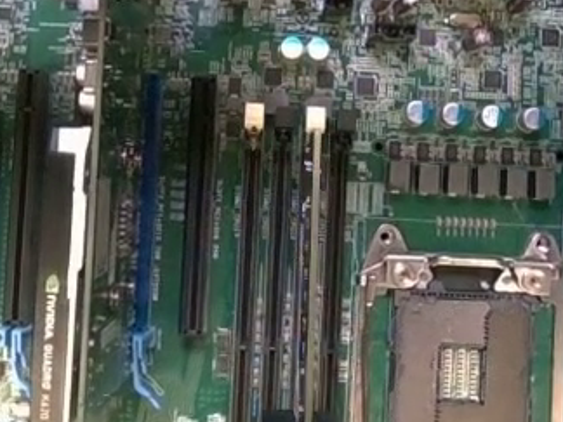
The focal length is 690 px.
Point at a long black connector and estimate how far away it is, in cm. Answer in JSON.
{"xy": [204, 87], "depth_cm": 24.1}
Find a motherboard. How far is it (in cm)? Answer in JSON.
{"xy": [176, 204], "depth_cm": 24.5}
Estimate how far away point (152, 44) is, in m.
0.25
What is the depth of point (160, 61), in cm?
24.8
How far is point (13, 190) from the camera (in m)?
0.24
